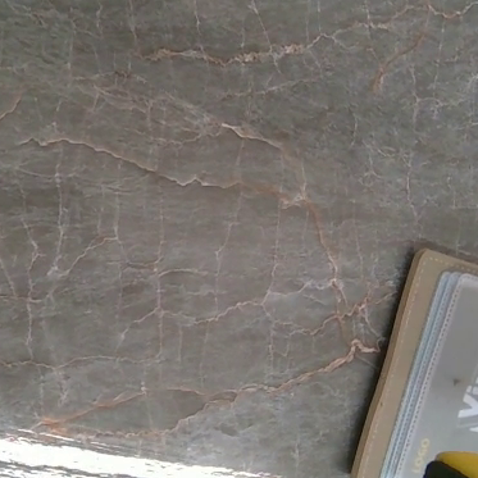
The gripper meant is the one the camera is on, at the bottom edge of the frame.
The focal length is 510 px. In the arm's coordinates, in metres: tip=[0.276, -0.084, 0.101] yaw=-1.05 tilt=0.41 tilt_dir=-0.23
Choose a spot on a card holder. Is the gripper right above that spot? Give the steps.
Card holder: pixel (477, 377)
Spot straight below the gripper: (104, 348)
Error right in the picture: about 0.156 m
Error up in the picture: about -0.024 m
Picture right, in the arm's axes = (cos(yaw), sin(yaw)) = (cos(-1.05), sin(-1.05)) = (0.498, -0.867)
Picture up, in the arm's axes = (-sin(yaw), cos(yaw)) = (0.867, 0.498)
Move = error right * picture right + error up * picture up = 0.156 * (0.498, -0.867) + (-0.024) * (0.867, 0.498) = (0.057, -0.147) m
New position = tip + move = (0.276, -0.084) + (0.057, -0.147) = (0.333, -0.231) m
Length of the move = sqrt(0.057^2 + (-0.147)^2) = 0.158 m
Lined up (within 0.02 m)? 0.158 >= 0.02, so no
